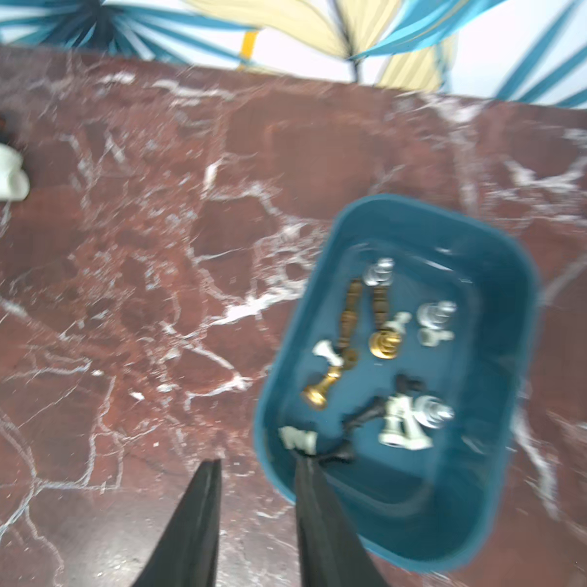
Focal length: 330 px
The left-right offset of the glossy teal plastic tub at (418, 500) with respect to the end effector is 0.132 m to the right.
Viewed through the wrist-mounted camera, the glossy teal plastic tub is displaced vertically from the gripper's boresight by 0.176 m down.
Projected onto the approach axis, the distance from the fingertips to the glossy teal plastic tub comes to 0.108 m.
